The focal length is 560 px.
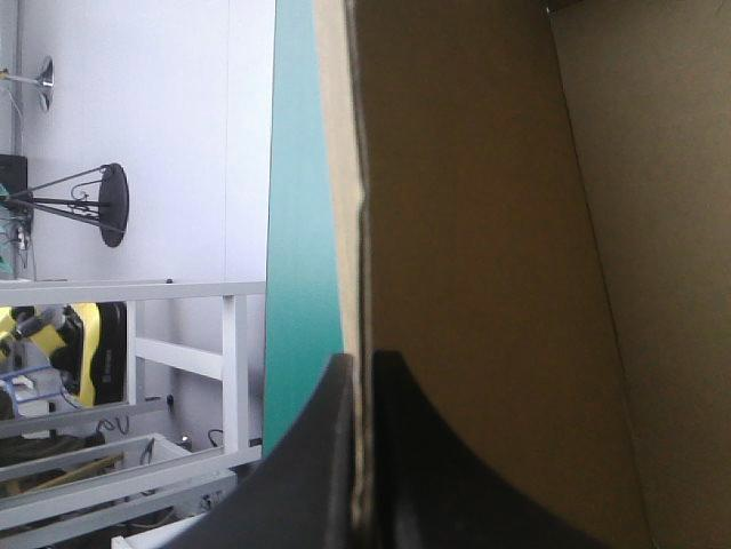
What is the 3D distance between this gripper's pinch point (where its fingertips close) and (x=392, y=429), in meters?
0.034

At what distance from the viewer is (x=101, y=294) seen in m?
1.954

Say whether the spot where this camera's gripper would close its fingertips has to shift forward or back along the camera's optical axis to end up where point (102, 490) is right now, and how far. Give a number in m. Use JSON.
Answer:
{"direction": "forward", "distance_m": 1.769}

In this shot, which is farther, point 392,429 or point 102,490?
point 102,490

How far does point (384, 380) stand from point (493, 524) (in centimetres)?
4.2

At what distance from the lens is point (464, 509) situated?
0.065 meters

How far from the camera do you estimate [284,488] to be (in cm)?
7.1

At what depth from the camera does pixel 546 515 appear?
64mm

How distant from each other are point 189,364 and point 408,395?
2.801 metres

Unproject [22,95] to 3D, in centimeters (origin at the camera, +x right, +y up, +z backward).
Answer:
(-325.1, 145.2, -548.8)

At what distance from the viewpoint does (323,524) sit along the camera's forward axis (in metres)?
0.062

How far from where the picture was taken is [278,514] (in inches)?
2.54

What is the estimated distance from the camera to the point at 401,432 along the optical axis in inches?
3.32

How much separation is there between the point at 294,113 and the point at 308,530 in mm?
489

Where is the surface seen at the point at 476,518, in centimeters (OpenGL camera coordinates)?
(1.3, -3.0, -6.3)

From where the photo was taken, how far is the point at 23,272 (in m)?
5.041

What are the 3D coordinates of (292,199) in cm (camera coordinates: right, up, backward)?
(-6.2, 4.3, -51.5)

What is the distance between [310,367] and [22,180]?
5553 millimetres

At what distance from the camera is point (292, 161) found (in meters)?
0.518

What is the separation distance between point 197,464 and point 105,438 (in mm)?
1922
